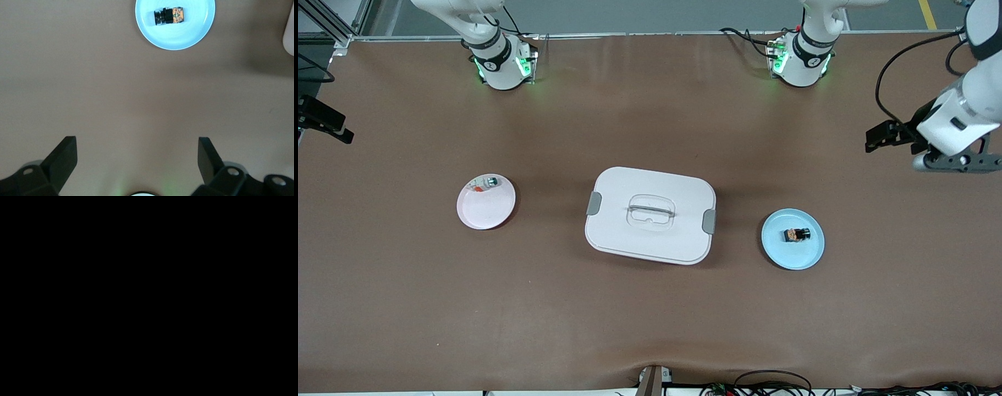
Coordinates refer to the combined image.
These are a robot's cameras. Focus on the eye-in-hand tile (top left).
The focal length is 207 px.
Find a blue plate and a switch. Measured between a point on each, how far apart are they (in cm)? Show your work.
Blue plate: at (196, 26), depth ≈ 50.3 cm
Switch: at (169, 17), depth ≈ 47.3 cm
Offset in the image plane ≈ 7.1 cm
Depth offset = 50.3 - 47.3 = 3.0 cm
Distance = √(offset in the image plane² + depth offset²) = √(7.1² + 3.0²) = 7.7 cm
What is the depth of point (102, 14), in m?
0.501
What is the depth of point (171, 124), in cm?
58.7
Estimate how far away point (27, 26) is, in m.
0.508
